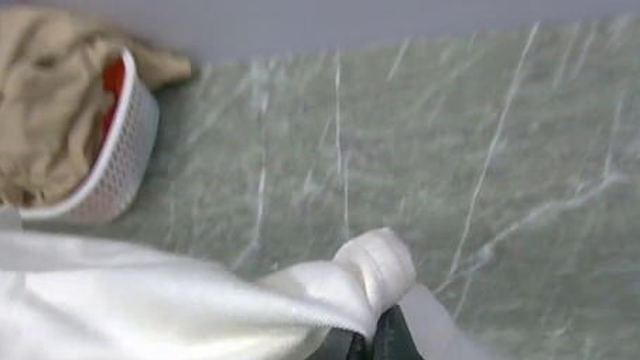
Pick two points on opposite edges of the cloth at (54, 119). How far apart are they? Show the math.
Actual size ~ 24.9 cm
Opposite edges: (15, 204), (102, 21)
Size in pixels = sqrt((102 - 15)**2 + (204 - 21)**2) = 203 px
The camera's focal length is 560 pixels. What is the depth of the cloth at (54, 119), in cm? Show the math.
Depth = focal length * actual size / size in pixels = 560 * 24.9 / 203 = 68.7 cm
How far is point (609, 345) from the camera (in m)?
0.486
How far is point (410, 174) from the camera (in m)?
0.605
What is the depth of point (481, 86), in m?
0.616
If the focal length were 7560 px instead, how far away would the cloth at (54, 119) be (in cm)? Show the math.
Depth = focal length * actual size / size in pixels = 7560 * 24.9 / 203 = 927.3 cm
